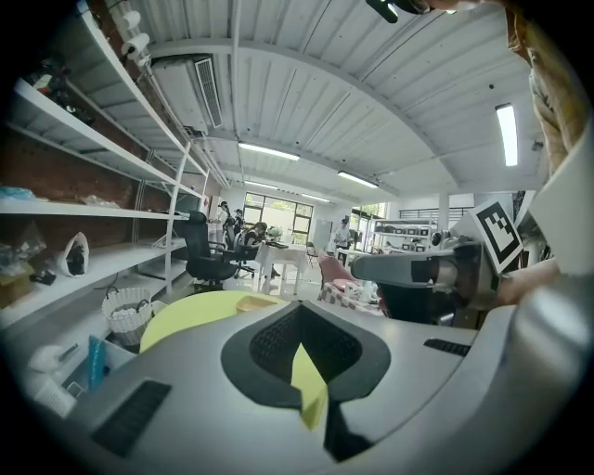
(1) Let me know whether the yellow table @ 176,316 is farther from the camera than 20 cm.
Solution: yes
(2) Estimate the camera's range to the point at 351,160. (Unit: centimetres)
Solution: Roughly 305.7 cm from the viewpoint.
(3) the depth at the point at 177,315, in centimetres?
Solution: The camera is 38.1 cm from the point at 177,315.
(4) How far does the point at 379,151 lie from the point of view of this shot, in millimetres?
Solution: Looks like 2415 mm.
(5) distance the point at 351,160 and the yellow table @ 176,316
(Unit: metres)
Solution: Somewhere around 3.841 m.
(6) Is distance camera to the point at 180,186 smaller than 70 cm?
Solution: no
